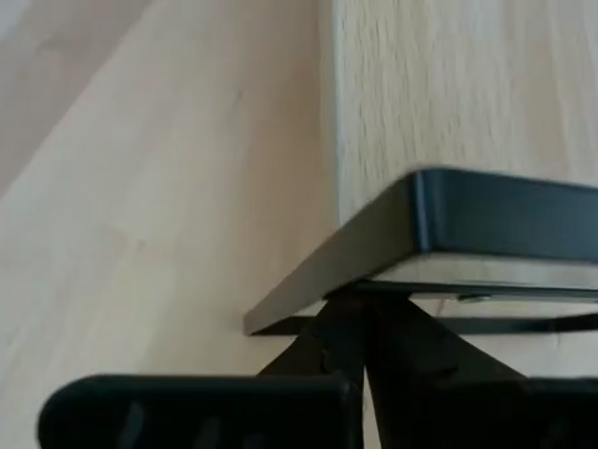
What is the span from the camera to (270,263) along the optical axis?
0.727ft

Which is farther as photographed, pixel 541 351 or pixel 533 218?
pixel 541 351

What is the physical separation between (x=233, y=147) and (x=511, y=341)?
210 millimetres

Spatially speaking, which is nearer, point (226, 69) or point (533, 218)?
point (533, 218)

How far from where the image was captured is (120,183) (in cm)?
21.3

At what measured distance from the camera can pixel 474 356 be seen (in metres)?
0.062

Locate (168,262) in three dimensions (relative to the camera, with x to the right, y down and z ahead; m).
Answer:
(-0.066, 0.019, 0.207)

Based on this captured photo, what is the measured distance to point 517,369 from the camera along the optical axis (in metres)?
0.244

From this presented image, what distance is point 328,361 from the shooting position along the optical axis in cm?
6.2

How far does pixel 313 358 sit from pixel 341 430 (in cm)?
2.8

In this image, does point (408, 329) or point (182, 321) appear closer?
point (408, 329)

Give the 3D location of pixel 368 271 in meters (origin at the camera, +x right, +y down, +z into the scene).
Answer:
(0.011, 0.008, 0.066)

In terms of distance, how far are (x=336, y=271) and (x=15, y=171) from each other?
19.3cm

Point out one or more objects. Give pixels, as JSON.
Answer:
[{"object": "board", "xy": [461, 100]}]

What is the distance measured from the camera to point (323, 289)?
0.291 ft

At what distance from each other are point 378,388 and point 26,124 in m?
0.218

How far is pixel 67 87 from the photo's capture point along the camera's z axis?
0.220 metres

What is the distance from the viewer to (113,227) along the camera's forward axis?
20.5cm
